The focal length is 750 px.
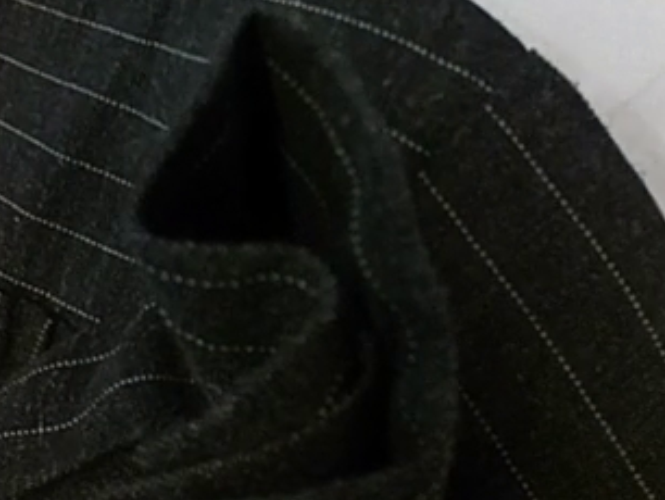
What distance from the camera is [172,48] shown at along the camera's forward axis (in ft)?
0.38

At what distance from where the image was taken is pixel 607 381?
8.2 cm

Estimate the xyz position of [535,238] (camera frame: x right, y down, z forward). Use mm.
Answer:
(25, -1, 89)

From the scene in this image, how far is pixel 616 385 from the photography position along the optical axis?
8.1 cm

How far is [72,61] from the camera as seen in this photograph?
0.395ft

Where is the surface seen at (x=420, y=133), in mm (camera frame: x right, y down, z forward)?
(12, -15, 96)

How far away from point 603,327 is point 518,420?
1.5cm

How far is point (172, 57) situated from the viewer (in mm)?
114

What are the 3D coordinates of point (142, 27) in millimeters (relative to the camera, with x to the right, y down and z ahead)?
(-32, -36, 117)

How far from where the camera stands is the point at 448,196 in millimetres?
92

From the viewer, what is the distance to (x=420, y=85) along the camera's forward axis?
0.327 ft

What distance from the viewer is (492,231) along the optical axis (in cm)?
9.0

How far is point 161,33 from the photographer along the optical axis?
116 millimetres

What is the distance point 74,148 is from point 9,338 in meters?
0.03

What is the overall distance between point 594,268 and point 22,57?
0.10 meters

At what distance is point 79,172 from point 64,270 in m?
0.02
